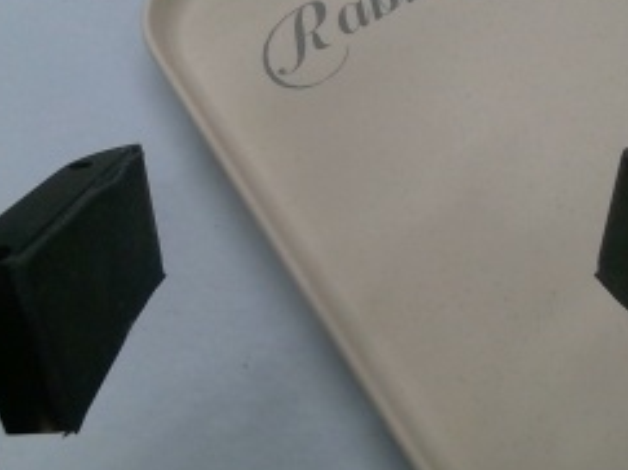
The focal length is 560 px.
Please report the distance between the lens and the spot at (458, 326). (in cm) Round it. 15 cm
distance the spot at (383, 432) and the spot at (40, 52)
(in cm) Round it. 17 cm
What's the depth to the spot at (598, 401)? (in cm) Round it. 14 cm
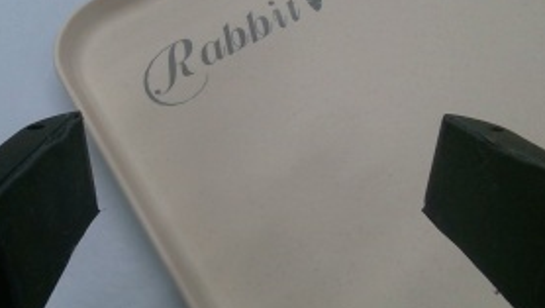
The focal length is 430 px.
Please report the distance between the lens and the spot at (265, 201). (in cm) Round it. 17 cm
distance the spot at (265, 201) and the spot at (104, 128)
(in cm) Round it. 8 cm
What's the depth to the spot at (167, 71)? (in cm) Round it. 19 cm
